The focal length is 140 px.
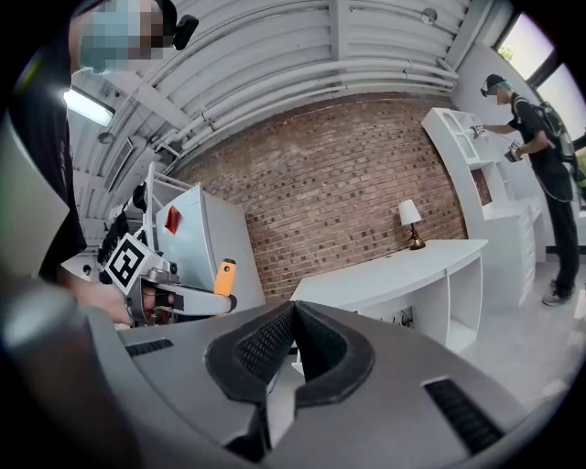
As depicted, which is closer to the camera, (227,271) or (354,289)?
(227,271)

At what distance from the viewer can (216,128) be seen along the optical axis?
1259 mm

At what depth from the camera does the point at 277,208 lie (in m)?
1.294

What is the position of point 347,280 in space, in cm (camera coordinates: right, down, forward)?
(33.6, 31.6, 83.4)

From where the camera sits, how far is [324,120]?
1.271 metres

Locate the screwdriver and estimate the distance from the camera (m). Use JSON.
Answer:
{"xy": [224, 274], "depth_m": 0.199}

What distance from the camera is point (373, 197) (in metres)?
1.139

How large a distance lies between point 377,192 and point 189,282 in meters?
1.626

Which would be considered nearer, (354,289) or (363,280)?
(354,289)

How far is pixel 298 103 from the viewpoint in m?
1.337

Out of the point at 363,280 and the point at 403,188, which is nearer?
the point at 363,280

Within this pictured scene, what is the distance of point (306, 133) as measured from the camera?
1.296 metres

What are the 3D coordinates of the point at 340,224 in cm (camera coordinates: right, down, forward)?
(39.3, -6.0, 117.9)

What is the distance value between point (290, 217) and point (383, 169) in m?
1.004

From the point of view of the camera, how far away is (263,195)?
4.378 feet

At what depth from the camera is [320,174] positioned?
4.065 ft

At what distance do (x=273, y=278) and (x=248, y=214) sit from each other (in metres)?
0.670

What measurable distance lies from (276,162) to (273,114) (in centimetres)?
74.9
